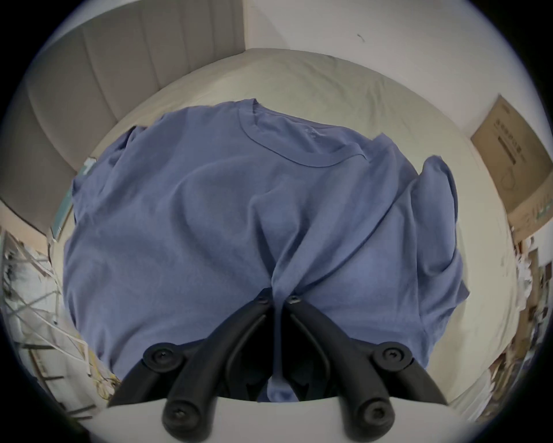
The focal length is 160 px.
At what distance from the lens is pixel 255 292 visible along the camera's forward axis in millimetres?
122

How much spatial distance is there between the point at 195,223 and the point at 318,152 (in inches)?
5.76

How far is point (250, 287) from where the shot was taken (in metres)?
0.123

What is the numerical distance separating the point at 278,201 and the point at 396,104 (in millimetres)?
445

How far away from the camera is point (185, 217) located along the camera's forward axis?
136 mm

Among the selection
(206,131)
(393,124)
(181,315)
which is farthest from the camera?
(393,124)

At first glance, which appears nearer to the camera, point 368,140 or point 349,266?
point 349,266

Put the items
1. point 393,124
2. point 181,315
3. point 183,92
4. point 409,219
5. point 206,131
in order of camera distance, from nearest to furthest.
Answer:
point 181,315
point 409,219
point 206,131
point 393,124
point 183,92

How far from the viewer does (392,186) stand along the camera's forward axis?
0.151m

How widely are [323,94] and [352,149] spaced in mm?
161

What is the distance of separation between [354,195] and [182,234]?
0.538 ft

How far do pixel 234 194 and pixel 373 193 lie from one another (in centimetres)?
13.9

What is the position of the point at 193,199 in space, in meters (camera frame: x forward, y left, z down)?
(0.138, 0.076, -0.021)

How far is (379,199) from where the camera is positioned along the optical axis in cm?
14.6

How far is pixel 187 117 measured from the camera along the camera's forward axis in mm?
176

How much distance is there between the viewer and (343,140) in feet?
0.569

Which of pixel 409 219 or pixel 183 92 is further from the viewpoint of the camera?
pixel 183 92

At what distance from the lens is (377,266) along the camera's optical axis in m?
0.130

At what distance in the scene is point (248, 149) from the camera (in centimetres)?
16.5

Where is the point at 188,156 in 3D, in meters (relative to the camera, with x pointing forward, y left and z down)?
(0.159, 0.099, -0.074)

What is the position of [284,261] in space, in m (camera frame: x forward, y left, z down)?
(0.123, -0.006, 0.030)

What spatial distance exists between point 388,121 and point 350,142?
0.150 metres

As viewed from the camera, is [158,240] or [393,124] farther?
[393,124]
